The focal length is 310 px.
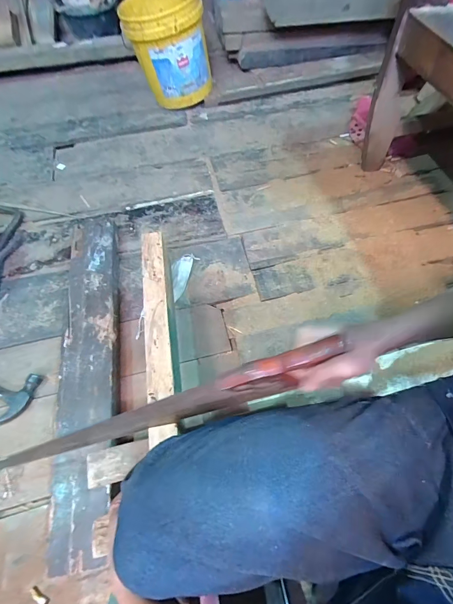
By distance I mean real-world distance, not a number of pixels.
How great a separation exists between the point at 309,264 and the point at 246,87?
801 mm

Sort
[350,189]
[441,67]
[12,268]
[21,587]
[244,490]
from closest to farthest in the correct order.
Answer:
[244,490] < [21,587] < [441,67] < [12,268] < [350,189]

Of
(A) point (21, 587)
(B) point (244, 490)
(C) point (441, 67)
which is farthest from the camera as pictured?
(C) point (441, 67)

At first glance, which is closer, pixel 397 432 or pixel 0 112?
pixel 397 432

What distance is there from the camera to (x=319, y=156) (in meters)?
1.033

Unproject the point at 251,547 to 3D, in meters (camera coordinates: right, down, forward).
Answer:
(0.023, 0.220, 0.264)

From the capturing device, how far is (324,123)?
1.103m

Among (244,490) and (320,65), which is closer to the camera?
(244,490)

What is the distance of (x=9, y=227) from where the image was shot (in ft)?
2.941

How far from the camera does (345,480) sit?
275 millimetres

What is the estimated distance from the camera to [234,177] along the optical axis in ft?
3.312

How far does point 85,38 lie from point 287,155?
102.5cm

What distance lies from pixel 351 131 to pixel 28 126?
1.141 m

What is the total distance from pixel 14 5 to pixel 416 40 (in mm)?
1561

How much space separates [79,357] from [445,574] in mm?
659

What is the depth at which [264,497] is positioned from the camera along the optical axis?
0.273 meters

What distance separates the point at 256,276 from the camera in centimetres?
81.8

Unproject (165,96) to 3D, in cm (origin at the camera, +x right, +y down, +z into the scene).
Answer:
(-21.8, -74.6, 116.8)

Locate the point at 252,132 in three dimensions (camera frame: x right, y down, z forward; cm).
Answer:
(9.6, -59.9, 111.6)

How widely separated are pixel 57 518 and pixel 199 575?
388mm

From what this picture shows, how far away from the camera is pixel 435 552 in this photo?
0.258 m

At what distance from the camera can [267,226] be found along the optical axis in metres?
0.889

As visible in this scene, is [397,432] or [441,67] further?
[441,67]
